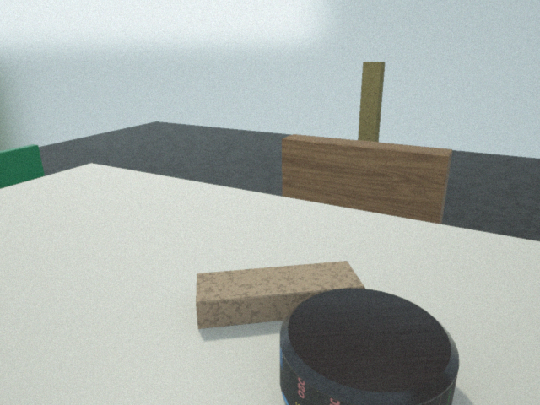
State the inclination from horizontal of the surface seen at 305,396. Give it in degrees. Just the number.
90
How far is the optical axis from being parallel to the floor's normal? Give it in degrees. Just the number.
69
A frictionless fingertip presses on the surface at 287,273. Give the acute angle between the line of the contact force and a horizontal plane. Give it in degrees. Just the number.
90
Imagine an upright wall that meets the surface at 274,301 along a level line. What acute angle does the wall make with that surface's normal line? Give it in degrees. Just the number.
90
